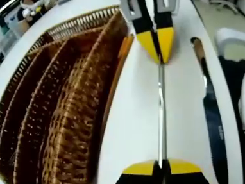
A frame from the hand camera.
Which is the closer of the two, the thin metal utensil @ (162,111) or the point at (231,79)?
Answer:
the thin metal utensil @ (162,111)
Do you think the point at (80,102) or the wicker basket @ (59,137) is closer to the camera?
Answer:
the wicker basket @ (59,137)
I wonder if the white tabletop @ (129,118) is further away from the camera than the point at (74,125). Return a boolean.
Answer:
true
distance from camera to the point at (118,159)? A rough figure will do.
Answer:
12 cm
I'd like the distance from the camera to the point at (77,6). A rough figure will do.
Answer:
57 cm
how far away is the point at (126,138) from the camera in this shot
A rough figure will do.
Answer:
14 cm
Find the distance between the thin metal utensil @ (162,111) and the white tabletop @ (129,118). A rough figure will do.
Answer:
4 cm
